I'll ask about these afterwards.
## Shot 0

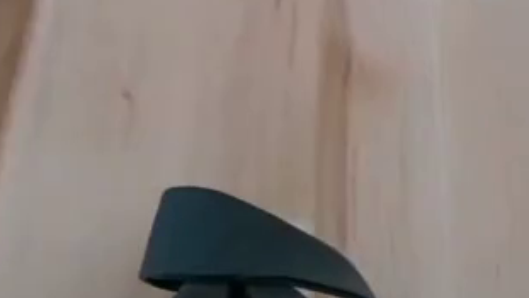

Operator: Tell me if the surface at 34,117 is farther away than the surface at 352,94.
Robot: no
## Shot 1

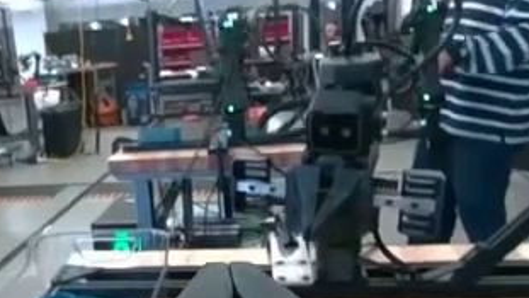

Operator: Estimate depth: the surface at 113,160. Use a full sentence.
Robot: The surface at 113,160 is at a depth of 1749 millimetres.
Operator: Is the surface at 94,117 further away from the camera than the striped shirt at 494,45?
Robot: yes
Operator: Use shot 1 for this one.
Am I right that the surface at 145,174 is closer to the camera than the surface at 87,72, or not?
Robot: yes
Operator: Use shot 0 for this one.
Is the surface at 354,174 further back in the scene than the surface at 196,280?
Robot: yes
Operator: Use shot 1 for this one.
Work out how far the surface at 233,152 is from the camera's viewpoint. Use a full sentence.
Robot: Looking through the camera, the surface at 233,152 is about 1745 millimetres away.
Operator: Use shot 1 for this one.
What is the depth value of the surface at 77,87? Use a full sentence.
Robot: In camera coordinates, the surface at 77,87 has a depth of 5661 millimetres.
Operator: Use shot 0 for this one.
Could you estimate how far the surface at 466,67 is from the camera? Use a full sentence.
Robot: The depth of the surface at 466,67 is 200 millimetres.
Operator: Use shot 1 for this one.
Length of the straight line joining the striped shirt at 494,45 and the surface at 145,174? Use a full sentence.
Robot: As the crow flies, the striped shirt at 494,45 to the surface at 145,174 is 1130 millimetres.
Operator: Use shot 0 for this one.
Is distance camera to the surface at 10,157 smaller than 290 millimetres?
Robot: yes
